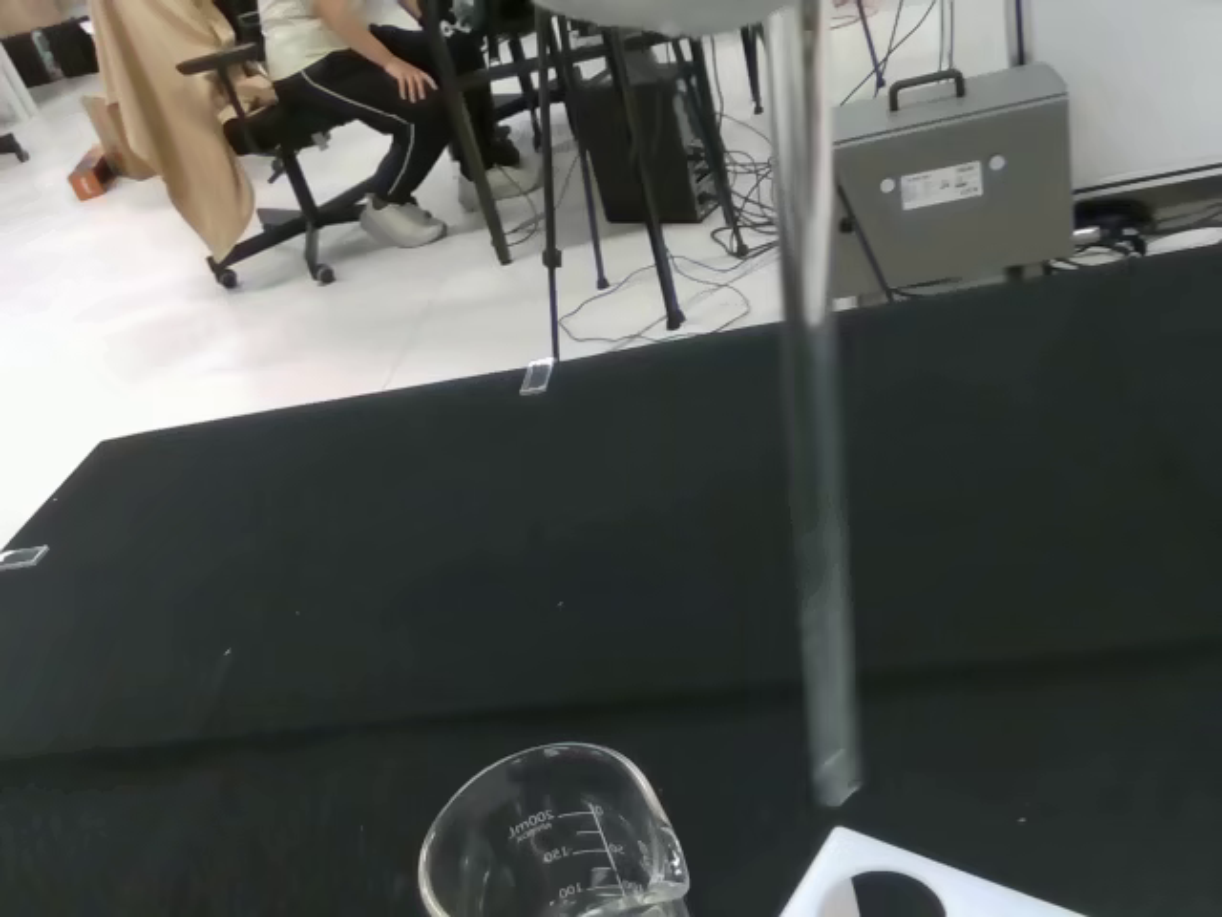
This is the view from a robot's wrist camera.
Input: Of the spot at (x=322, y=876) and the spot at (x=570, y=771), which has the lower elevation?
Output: the spot at (x=322, y=876)
